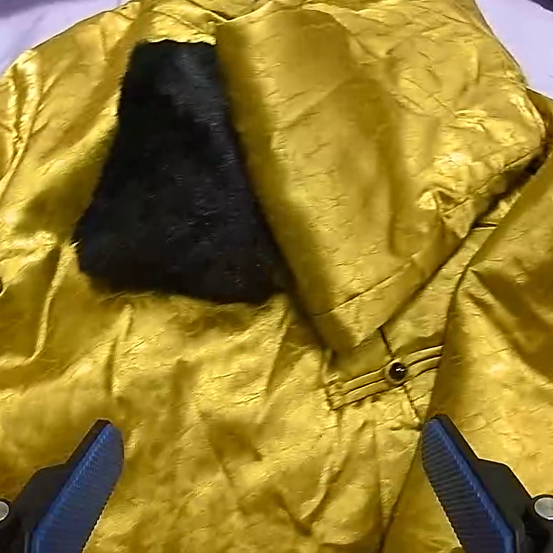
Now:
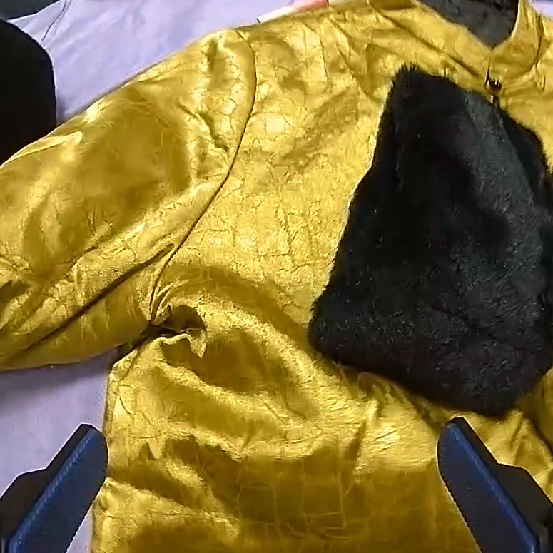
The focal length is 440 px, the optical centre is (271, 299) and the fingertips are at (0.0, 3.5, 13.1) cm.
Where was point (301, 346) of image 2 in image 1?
[80, 290]
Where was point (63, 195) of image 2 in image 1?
out of view
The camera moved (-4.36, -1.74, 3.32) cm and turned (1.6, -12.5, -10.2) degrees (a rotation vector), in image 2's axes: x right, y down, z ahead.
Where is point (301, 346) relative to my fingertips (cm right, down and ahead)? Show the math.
Same point in image 1: (80, 290)
Lens distortion: too large to triangulate
Depth by eye: about 18.0 cm
Right of the camera = (x - centre x) * depth / focal length = (301 - 271) * 18.0 / 440 = 1.2 cm
Down from the camera = (y - centre y) * depth / focal length = (346 - 299) * 18.0 / 440 = 1.9 cm
Offset = (right, down, depth) - fingertips = (1.2, 1.9, 18.0) - (0.0, 3.5, 13.1) = (1.2, -1.6, 4.9) cm
Between the fingers? no
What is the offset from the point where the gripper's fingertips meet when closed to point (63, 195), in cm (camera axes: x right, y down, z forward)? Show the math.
Same point in image 1: out of view, so can't triangulate
Depth by eye: about 18.5 cm
Right of the camera: about -9.8 cm
Down from the camera: about -4.9 cm
Offset = (right, down, depth) - fingertips = (-9.8, -4.9, 18.5) - (0.0, 3.5, 13.1) = (-9.8, -8.4, 5.4) cm
Between the fingers? no
